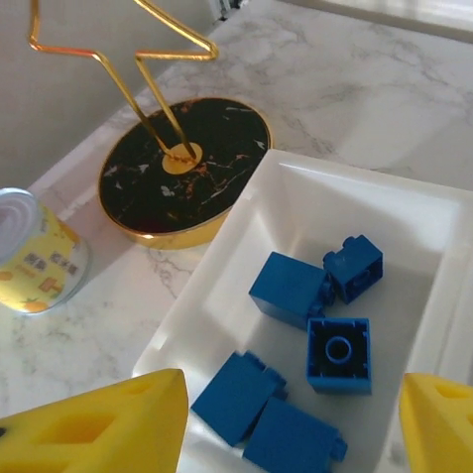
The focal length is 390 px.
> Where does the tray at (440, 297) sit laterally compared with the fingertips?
Right by 2.5 in
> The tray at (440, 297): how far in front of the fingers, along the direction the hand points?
2.8 in
